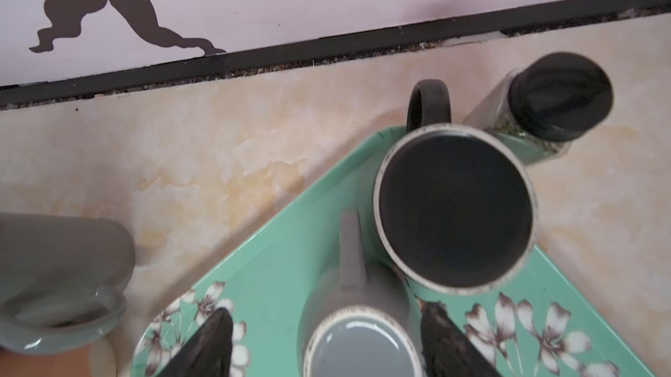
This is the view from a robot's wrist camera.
To bring the grey mug at pixel (362, 370) over to the black mug at pixel (454, 211), does the robot need to move it down or up in the image?

up

Which way do you shift the gripper sideways to narrow the gap between it and the black mug at pixel (454, 211)?

right

Is the grey mug at pixel (362, 370) located left or right of the gripper in the camera view?

right

